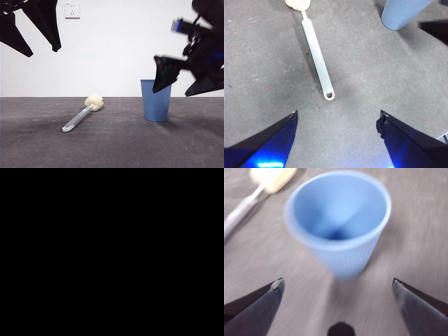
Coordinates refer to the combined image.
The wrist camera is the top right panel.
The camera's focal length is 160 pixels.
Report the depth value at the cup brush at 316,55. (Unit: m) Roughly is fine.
Approximately 0.30 metres.

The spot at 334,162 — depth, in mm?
Estimated at 263 millimetres.

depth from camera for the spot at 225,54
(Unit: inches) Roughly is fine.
It's roughly 12 inches from the lens.

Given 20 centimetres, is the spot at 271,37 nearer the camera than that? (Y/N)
N

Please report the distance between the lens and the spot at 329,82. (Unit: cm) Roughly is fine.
About 30 centimetres from the camera.

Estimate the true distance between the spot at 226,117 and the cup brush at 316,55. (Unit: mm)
Straight line: 184 millimetres.

